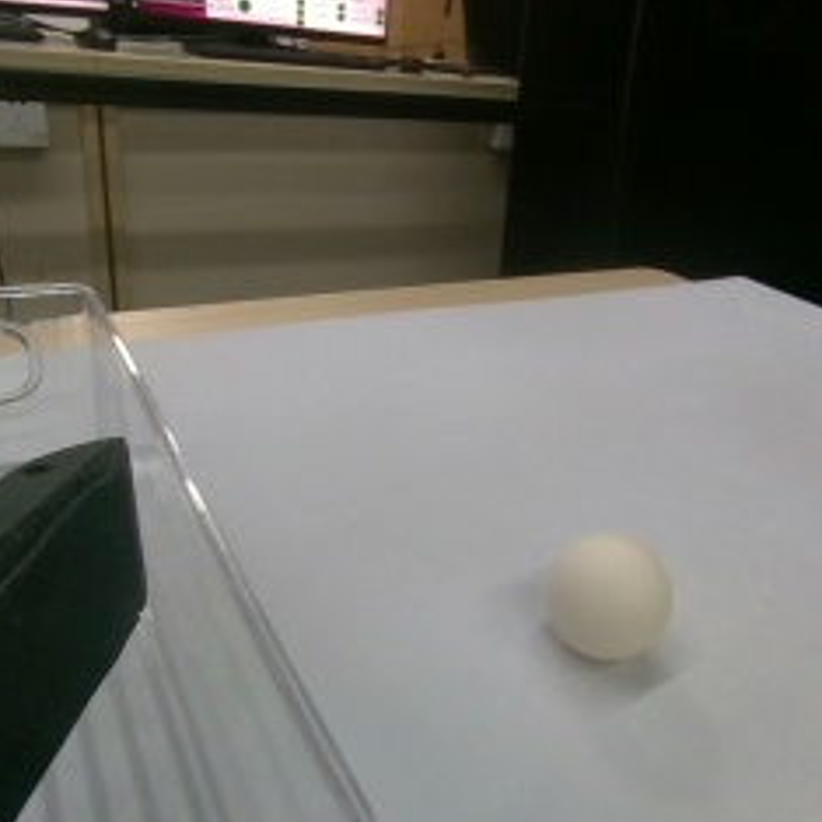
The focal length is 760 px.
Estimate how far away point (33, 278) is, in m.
1.369
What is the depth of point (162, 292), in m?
1.506
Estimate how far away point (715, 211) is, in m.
1.215
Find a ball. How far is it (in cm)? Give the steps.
Pixel: (610, 596)
Edges: (606, 533), (606, 662)
Apparent size = 662 − 533 = 129 px
True size ≈ 3.9 cm
Depth = focal length × true size / apparent size = 760 × 3.9 / 129 = 23.0 cm
